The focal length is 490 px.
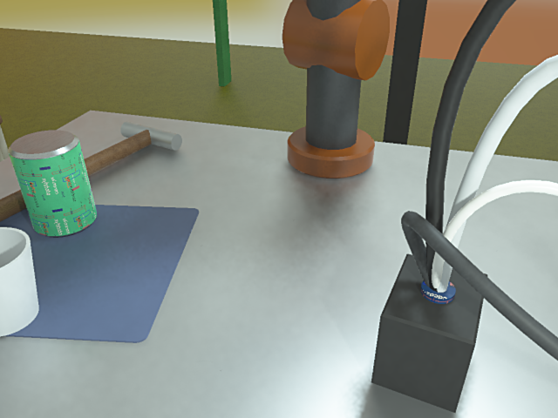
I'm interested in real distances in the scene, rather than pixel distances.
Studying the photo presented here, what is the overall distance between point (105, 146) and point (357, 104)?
42.0 cm

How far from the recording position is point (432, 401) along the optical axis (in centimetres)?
38.2

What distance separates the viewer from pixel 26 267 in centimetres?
44.0

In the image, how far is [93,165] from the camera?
70.9 cm

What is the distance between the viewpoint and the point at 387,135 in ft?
8.87

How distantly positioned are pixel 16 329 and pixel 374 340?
0.33m

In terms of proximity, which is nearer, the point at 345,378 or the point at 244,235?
the point at 345,378

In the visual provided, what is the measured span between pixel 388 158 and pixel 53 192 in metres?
0.48

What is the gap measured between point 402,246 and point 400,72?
2.14 metres

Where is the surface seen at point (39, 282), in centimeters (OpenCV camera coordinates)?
(-25.1, 7.7, 51.7)

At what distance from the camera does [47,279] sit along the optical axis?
52.2 centimetres

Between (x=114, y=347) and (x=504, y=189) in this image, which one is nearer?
(x=504, y=189)

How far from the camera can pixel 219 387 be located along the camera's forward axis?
40.4 centimetres

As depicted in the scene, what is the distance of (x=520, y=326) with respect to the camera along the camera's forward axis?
30.4 cm

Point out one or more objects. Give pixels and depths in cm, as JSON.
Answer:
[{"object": "can", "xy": [53, 182], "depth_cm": 54.6}, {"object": "hammer", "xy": [93, 164], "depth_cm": 71.0}]

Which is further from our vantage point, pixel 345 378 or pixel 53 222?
pixel 53 222

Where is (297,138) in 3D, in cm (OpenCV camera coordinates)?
(2.9, -11.0, 75.1)

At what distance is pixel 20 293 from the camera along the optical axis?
441 millimetres
